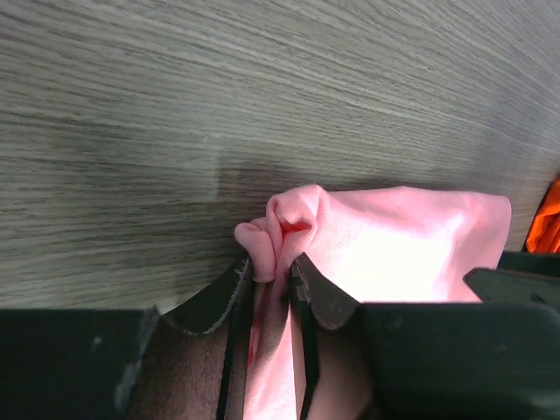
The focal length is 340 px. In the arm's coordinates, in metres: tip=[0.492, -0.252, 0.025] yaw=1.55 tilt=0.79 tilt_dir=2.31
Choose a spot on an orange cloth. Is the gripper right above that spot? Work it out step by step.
Orange cloth: pixel (543, 240)
Spot straight below the gripper: (261, 246)
Error right in the image ≈ 0.385 m
Error up in the image ≈ -0.100 m
Image right, in the arm's axes = (cos(yaw), sin(yaw)) = (cos(1.55), sin(1.55)) = (0.021, 1.000)
Image up, in the arm's axes = (-sin(yaw), cos(yaw)) = (-1.000, 0.021)
Move = error right · image right + error up · image up = 0.385 · (0.021, 1.000) + (-0.100) · (-1.000, 0.021) = (0.108, 0.383) m
New position = tip + move = (0.492, -0.252) + (0.108, 0.383) = (0.600, 0.131) m
Distance to move = √(0.108² + 0.383²) = 0.398 m
Lined up (within 0.02 m)? 0.398 ≥ 0.02, so no
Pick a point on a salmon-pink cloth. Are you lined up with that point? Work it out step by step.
Salmon-pink cloth: pixel (401, 244)
Spot straight below the gripper: (261, 246)
Error right in the image ≈ 0.074 m
Error up in the image ≈ -0.010 m
Image right, in the arm's axes = (cos(yaw), sin(yaw)) = (cos(1.55), sin(1.55)) = (0.021, 1.000)
Image up, in the arm's axes = (-sin(yaw), cos(yaw)) = (-1.000, 0.021)
Move = error right · image right + error up · image up = 0.074 · (0.021, 1.000) + (-0.010) · (-1.000, 0.021) = (0.012, 0.074) m
New position = tip + move = (0.492, -0.252) + (0.012, 0.074) = (0.504, -0.178) m
Distance to move = √(0.012² + 0.074²) = 0.075 m
Lined up (within 0.02 m)? 0.075 ≥ 0.02, so no
